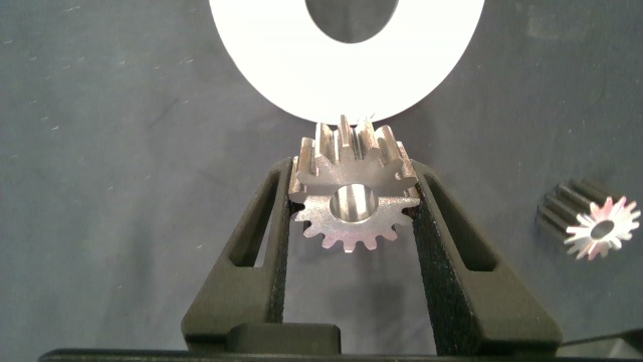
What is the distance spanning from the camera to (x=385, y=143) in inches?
4.07

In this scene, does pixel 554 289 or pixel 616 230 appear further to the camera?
pixel 554 289

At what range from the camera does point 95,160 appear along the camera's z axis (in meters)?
0.19

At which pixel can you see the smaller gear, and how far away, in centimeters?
(351, 191), 11.3 centimeters

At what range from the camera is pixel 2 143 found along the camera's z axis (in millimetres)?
185

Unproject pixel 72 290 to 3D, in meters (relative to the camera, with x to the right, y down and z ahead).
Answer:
(-0.179, 0.079, 0.232)

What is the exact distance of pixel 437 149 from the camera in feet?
0.70

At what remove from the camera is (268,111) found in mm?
192

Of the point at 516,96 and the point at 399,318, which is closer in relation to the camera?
the point at 516,96

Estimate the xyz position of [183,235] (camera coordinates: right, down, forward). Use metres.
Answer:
(-0.094, 0.038, 0.222)

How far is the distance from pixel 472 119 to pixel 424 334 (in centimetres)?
19.3

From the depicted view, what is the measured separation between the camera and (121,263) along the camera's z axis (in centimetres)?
22.7

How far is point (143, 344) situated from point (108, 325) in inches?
1.23

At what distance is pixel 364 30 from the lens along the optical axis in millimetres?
178

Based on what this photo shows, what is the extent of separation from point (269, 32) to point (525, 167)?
0.19 m

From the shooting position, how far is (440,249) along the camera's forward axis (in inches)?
3.35

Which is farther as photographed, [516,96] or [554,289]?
[554,289]

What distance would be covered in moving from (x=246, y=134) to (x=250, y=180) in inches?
1.21

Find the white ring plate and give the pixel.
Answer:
(346, 60)
